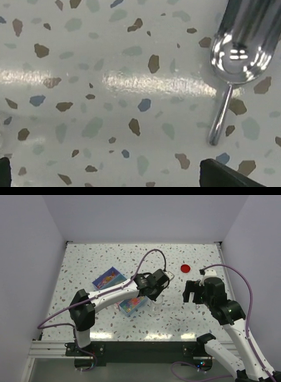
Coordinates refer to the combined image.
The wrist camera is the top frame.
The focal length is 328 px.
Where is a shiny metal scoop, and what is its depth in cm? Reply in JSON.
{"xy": [250, 14], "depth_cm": 29.5}
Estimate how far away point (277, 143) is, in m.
0.338
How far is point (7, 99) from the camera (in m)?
0.377
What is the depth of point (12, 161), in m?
0.375
